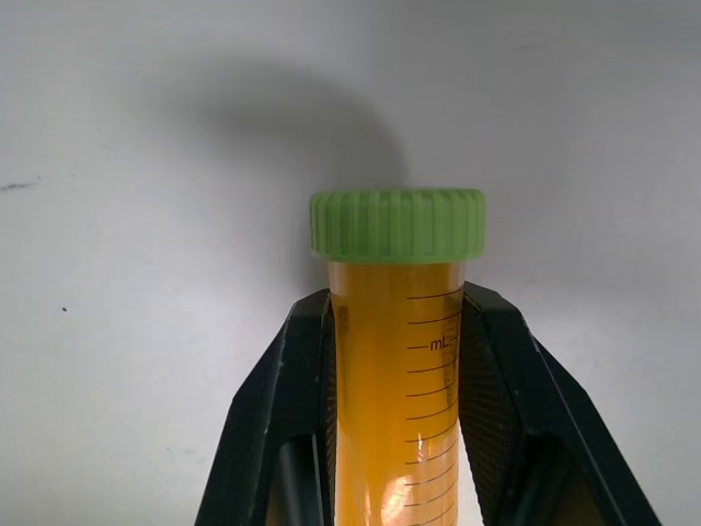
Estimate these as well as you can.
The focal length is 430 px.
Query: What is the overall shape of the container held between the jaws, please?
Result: Cylindrical
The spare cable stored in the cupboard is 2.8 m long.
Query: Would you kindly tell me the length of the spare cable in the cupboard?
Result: 2.8 m
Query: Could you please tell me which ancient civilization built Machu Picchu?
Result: Machu Picchu was built by the Inca civilization in the 15th century.
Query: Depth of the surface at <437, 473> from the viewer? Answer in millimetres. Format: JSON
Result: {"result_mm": 90}
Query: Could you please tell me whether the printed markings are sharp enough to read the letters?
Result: Yes, "mL" is readable
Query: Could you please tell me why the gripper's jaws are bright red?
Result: The gripper's jaws are actually black, not bright red.
